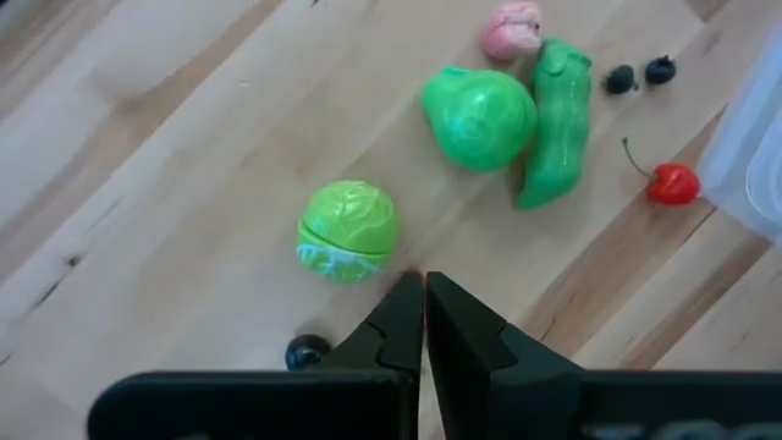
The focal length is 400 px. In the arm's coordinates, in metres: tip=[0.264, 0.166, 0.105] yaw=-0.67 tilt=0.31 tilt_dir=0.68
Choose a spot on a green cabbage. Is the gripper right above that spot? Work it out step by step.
Green cabbage: at (348, 230)
Where the gripper would land: (398, 247)
Error right in the picture ≈ -0.026 m
Error up in the picture ≈ 0.012 m
Picture right, in the arm's axes = (cos(yaw), sin(yaw)) = (cos(-0.67), sin(-0.67)) = (0.784, -0.621)
Picture up, in the arm's axes = (-sin(yaw), cos(yaw)) = (0.621, 0.784)
Move = error right × picture right + error up × picture up = -0.026 × (0.784, -0.621) + 0.012 × (0.621, 0.784) = (-0.013, 0.026) m
Goal = tip + move = (0.264, 0.166) + (-0.013, 0.026) = (0.251, 0.192) m
Length of the move = √((-0.013)² + 0.026²) = 0.029 m
Lined up (within 0.02 m)? 0.029 ≥ 0.02, so no
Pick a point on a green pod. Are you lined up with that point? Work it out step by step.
Green pod: at (556, 122)
Where the gripper would land: (398, 247)
Error right in the picture ≈ 0.079 m
Error up in the picture ≈ 0.066 m
Picture right, in the arm's axes = (cos(yaw), sin(yaw)) = (cos(-0.67), sin(-0.67)) = (0.784, -0.621)
Picture up, in the arm's axes = (-sin(yaw), cos(yaw)) = (0.621, 0.784)
Move = error right × picture right + error up × picture up = 0.079 × (0.784, -0.621) + 0.066 × (0.621, 0.784) = (0.103, 0.003) m
Goal = tip + move = (0.264, 0.166) + (0.103, 0.003) = (0.367, 0.169) m
Length of the move = √(0.103² + 0.003²) = 0.103 m
Lined up (within 0.02 m)? 0.103 ≥ 0.02, so no
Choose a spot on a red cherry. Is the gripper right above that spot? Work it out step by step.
Red cherry: at (672, 183)
Where the gripper would land: (398, 247)
Error right in the picture ≈ 0.153 m
Error up in the picture ≈ 0.036 m
Picture right, in the arm's axes = (cos(yaw), sin(yaw)) = (cos(-0.67), sin(-0.67)) = (0.784, -0.621)
Picture up, in the arm's axes = (-sin(yaw), cos(yaw)) = (0.621, 0.784)
Move = error right × picture right + error up × picture up = 0.153 × (0.784, -0.621) + 0.036 × (0.621, 0.784) = (0.142, -0.067) m
Goal = tip + move = (0.264, 0.166) + (0.142, -0.067) = (0.406, 0.099) m
Length of the move = √(0.142² + (-0.067)²) = 0.157 m
Lined up (within 0.02 m)? 0.157 ≥ 0.02, so no
